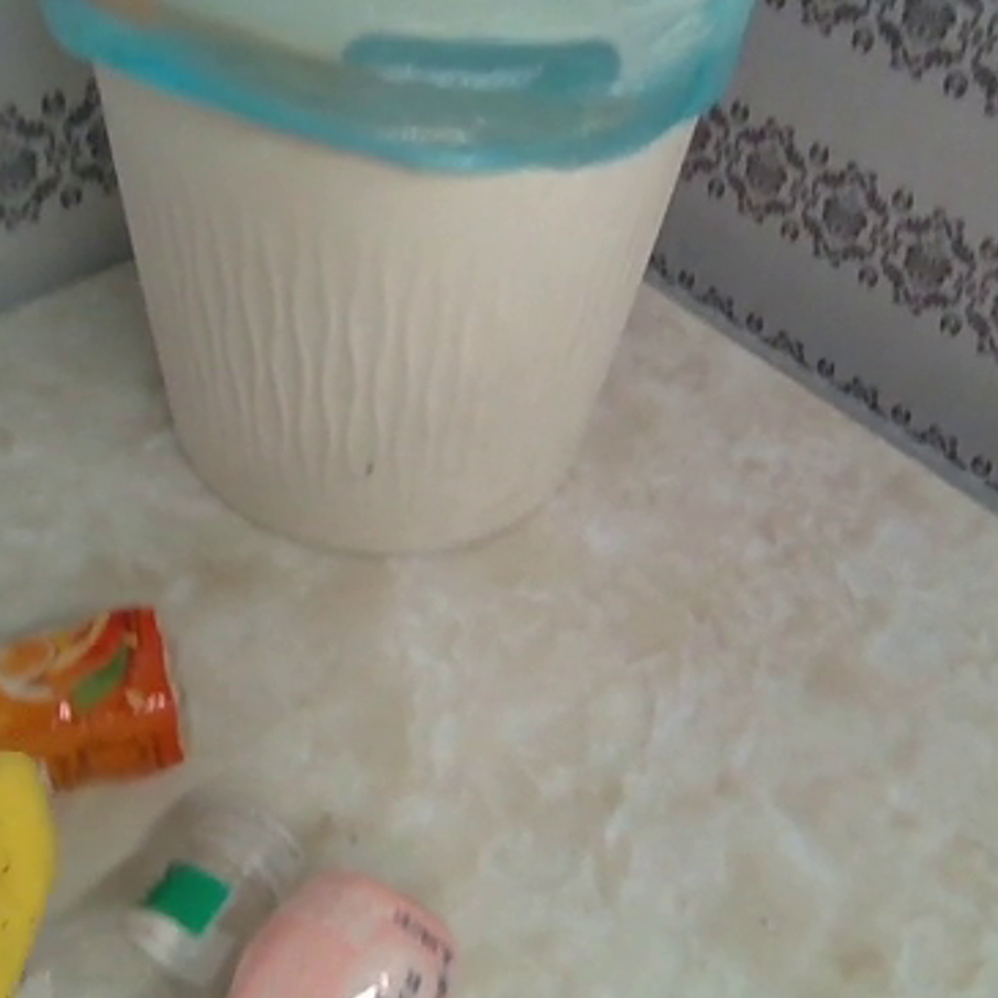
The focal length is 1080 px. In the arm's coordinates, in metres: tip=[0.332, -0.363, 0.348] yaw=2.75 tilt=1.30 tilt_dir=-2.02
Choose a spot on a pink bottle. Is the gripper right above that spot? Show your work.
Pink bottle: at (348, 974)
Spot straight below the gripper: below the image
Gap right in the image ≈ -0.020 m
Gap up in the image ≈ 0.082 m
Image right, in the arm's axes = (cos(yaw), sin(yaw)) = (cos(2.75), sin(2.75)) = (-0.924, 0.382)
Image up, in the arm's axes = (-sin(yaw), cos(yaw)) = (-0.382, -0.924)
Move = gap right * image right + gap up * image up = -0.020 * (-0.924, 0.382) + 0.082 * (-0.382, -0.924) = (-0.013, -0.083) m
Goal = tip + move = (0.332, -0.363) + (-0.013, -0.083) = (0.319, -0.446) m
Length of the move = sqrt((-0.013)^2 + (-0.083)^2) = 0.084 m
Lined up (within 0.02 m)? 0.084 >= 0.02, so no
